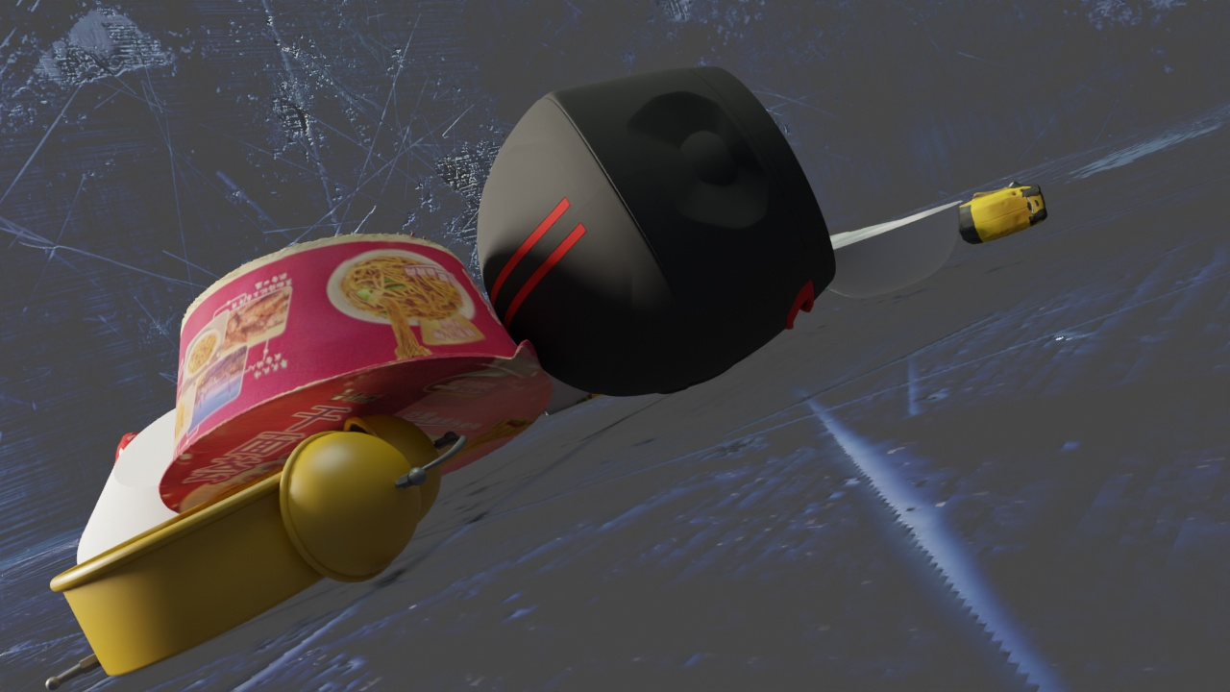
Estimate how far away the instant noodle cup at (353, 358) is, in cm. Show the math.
Opposite edges: (174, 434), (549, 377)
Actual size ≈ 18.1 cm
Apparent size = √((549 − 174)² + (434 − 377)²) = 379 px
Focal length ≈ 880 px
Depth = focal length × actual size / apparent size = 880 × 18.1 / 379 = 42.0 cm
